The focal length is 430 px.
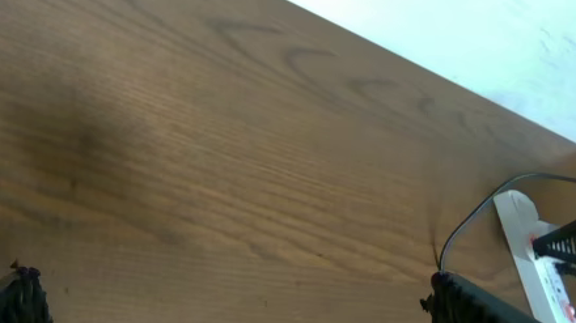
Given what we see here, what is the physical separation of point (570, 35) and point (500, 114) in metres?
0.178

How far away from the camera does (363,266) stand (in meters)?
0.432

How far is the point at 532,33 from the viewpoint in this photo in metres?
0.665

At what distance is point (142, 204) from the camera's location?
31.8cm

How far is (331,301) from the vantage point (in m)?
0.389

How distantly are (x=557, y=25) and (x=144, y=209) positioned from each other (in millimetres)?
655

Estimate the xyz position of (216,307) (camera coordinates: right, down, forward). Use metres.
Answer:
(-0.054, 0.110, 0.320)

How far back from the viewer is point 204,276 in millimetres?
324

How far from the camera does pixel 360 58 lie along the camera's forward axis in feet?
1.995

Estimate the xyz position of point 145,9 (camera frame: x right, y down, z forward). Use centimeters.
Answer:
(-14.2, -15.1, 40.7)

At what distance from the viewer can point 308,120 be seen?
479mm

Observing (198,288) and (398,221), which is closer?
(198,288)

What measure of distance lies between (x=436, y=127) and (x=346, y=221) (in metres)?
0.282

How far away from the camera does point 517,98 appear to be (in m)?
0.815

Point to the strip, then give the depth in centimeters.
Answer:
(536, 270), 56.9 centimeters

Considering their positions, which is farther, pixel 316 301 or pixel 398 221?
pixel 398 221

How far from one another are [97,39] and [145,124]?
0.090 m

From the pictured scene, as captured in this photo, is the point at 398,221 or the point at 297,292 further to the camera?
the point at 398,221
